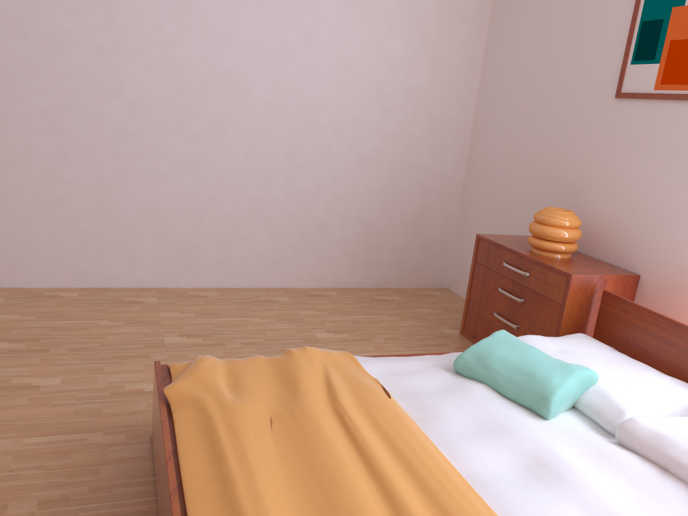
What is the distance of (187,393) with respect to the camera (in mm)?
1856

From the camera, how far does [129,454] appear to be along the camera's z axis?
81.2 inches

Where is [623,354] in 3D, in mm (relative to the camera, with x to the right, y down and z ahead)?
(1161, 401, 2478)

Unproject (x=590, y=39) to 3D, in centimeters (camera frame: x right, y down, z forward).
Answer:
(132, -117, 320)

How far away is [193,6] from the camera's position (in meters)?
3.44

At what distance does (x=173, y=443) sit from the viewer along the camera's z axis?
1.67 metres

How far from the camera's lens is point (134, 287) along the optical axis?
12.3ft

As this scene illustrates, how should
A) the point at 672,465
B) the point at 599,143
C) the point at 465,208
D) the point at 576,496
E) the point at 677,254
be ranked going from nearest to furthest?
1. the point at 576,496
2. the point at 672,465
3. the point at 677,254
4. the point at 599,143
5. the point at 465,208

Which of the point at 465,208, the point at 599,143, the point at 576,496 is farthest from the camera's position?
the point at 465,208

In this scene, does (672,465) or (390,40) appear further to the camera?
(390,40)

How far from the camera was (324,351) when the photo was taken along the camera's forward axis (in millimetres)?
2264

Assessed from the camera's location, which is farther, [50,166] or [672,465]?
[50,166]

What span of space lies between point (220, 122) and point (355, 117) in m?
0.88

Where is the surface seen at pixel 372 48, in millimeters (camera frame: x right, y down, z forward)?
(185, -1359, 3857)

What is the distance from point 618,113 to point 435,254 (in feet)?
5.70

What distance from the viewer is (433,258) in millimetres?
4438

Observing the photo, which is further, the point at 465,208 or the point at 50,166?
the point at 465,208

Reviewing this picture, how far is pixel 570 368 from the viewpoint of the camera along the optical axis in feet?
6.95

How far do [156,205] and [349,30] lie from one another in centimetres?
164

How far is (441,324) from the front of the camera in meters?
3.73

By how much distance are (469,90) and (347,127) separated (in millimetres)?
940

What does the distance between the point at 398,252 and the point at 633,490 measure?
2.78m

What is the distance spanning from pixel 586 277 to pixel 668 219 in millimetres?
454
